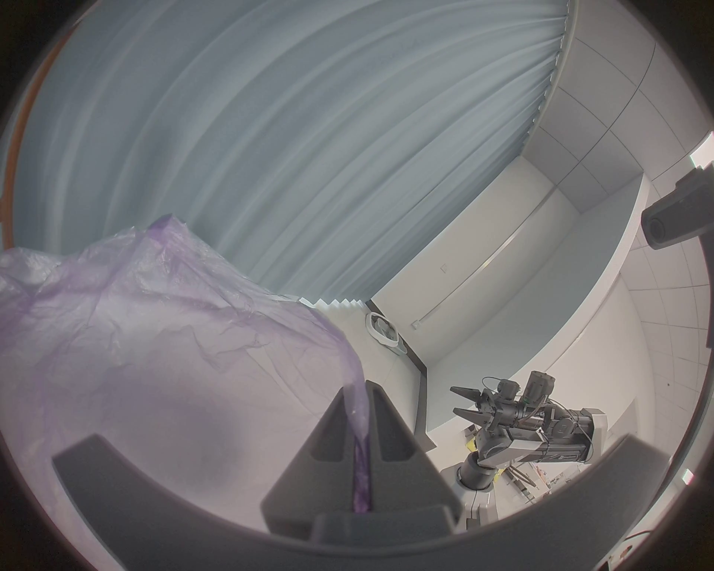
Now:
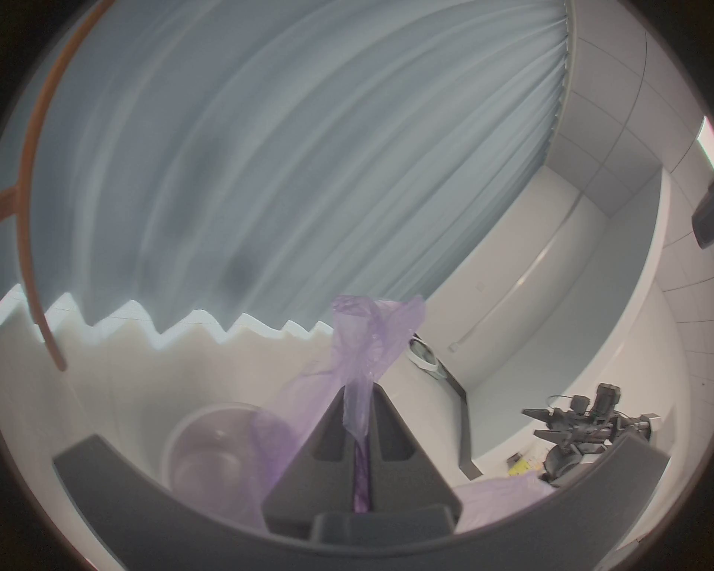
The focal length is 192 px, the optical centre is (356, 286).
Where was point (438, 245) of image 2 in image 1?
[400, 225]
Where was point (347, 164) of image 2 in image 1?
[293, 145]
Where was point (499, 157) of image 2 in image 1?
[469, 142]
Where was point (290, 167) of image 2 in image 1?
[239, 148]
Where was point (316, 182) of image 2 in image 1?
[263, 162]
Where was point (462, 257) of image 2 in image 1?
[428, 238]
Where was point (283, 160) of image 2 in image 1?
[233, 142]
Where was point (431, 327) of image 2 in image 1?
[394, 305]
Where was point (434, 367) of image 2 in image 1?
[395, 343]
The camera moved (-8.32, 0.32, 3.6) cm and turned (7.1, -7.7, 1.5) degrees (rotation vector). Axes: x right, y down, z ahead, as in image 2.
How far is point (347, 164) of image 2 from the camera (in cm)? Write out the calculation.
In image 1: (293, 145)
Lens distortion: too large to triangulate
Depth ≈ 41.2 cm
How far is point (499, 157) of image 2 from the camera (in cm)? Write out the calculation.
In image 1: (469, 142)
Lens distortion: too large to triangulate
Depth ≈ 81.1 cm
